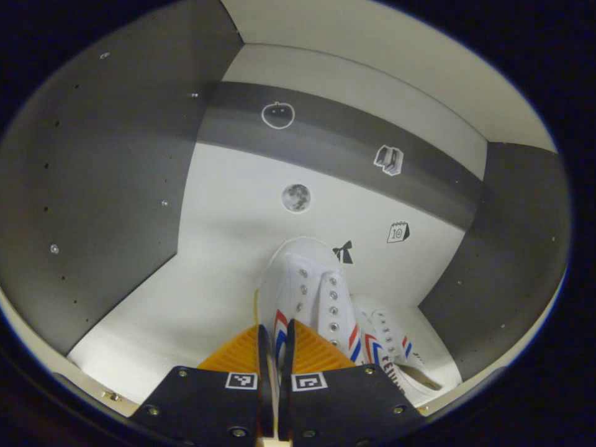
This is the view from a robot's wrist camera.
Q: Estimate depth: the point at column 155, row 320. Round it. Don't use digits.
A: sixteen centimetres
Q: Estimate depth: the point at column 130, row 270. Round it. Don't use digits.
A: seventeen centimetres
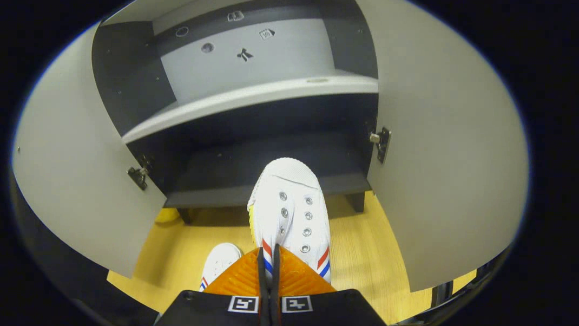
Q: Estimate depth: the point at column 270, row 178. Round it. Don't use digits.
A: sixteen centimetres
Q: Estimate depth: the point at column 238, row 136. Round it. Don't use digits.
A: fifty centimetres
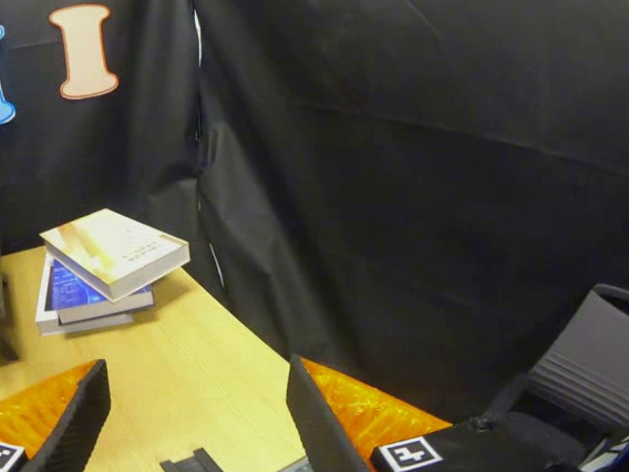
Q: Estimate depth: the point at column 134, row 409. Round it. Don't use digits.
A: thirty-five centimetres
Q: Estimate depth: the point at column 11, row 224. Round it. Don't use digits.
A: sixty-one centimetres
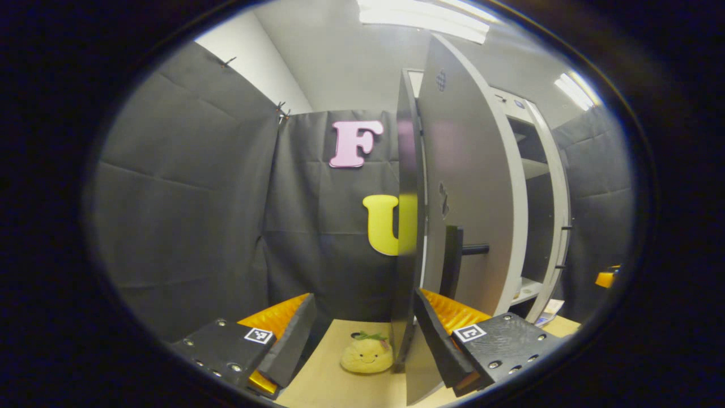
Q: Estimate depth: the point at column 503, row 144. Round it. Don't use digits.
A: ten centimetres
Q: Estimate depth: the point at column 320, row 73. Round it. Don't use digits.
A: one hundred sixty-two centimetres
